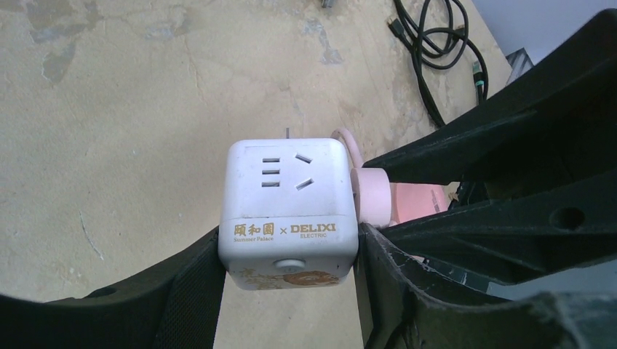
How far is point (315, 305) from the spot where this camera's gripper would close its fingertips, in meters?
0.169

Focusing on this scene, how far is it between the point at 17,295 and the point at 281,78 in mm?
255

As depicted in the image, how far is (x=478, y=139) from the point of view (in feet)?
0.483

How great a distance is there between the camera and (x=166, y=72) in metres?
0.252

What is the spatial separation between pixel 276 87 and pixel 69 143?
6.78 inches

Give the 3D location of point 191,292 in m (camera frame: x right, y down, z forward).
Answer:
(-0.036, 0.034, 0.092)

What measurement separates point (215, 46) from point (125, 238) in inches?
6.98

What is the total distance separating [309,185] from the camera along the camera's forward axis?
13.3 cm

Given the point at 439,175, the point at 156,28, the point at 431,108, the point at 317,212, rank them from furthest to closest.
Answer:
the point at 431,108
the point at 156,28
the point at 439,175
the point at 317,212

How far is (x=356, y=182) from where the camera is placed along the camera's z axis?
151 millimetres

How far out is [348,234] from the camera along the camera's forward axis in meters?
0.123

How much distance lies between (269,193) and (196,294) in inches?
1.87

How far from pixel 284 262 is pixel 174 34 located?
23.2 cm

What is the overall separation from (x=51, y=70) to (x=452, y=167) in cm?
26.7

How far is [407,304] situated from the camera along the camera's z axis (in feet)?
0.262

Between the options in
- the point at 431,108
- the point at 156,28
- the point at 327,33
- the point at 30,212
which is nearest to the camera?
the point at 30,212

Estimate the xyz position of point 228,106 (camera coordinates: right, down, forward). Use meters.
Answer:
(-0.075, -0.062, 0.275)

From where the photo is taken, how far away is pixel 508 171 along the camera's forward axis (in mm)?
169

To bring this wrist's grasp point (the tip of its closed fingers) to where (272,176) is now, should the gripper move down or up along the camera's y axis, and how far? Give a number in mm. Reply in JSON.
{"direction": "up", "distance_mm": 25}

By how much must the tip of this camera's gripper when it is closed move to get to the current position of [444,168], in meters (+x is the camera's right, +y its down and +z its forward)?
(0.079, -0.029, 0.019)

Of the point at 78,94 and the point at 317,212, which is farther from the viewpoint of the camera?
the point at 78,94

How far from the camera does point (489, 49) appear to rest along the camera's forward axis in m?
0.548

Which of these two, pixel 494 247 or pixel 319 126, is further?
pixel 319 126

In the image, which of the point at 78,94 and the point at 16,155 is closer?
the point at 16,155

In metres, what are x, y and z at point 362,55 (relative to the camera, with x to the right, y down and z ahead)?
(0.059, -0.146, 0.374)

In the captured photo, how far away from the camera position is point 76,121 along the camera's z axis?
0.706 ft

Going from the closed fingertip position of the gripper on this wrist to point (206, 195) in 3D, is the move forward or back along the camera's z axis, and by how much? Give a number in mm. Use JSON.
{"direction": "forward", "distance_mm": 105}
